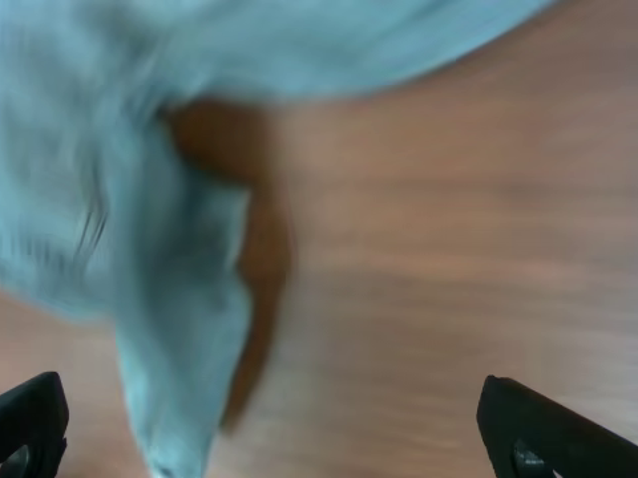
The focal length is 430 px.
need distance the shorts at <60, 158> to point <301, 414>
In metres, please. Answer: about 0.250 m
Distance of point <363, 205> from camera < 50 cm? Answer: yes
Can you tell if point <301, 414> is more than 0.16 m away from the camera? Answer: yes
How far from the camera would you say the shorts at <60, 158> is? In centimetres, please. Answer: about 28.2 cm
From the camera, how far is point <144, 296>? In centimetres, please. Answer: about 26.1 cm
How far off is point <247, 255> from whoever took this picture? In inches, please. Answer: about 11.1 in
